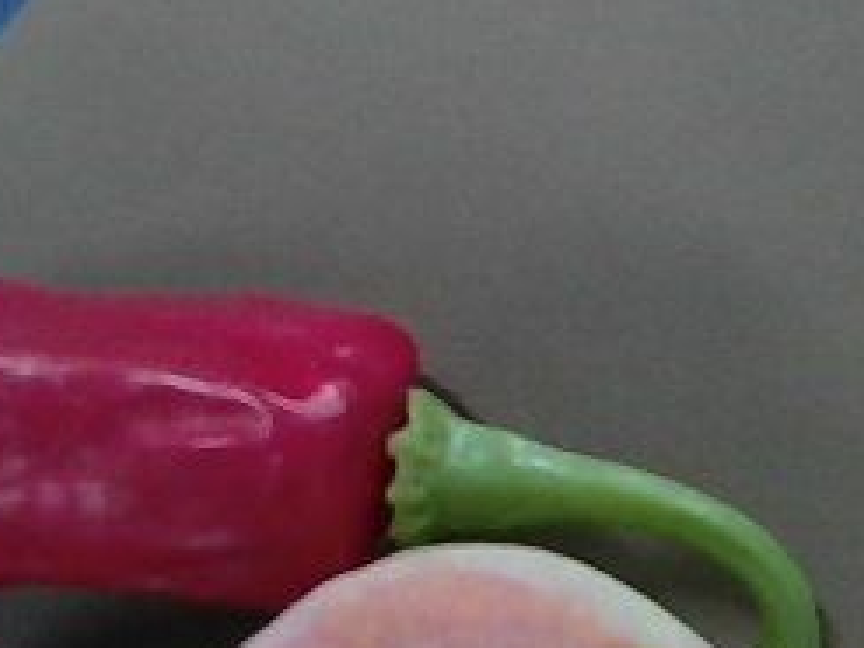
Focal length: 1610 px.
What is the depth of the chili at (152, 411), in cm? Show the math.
Actual size ≈ 3.3 cm
Opposite edges: (145, 591), (157, 297)
Size in the image = sqrt((157 - 145)^2 + (591 - 297)^2) = 294 px
Depth = focal length * actual size / size in the image = 1610 * 3.3 / 294 = 18.1 cm
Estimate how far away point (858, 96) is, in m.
0.191
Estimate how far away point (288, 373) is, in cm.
17.6
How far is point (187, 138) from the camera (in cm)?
21.6
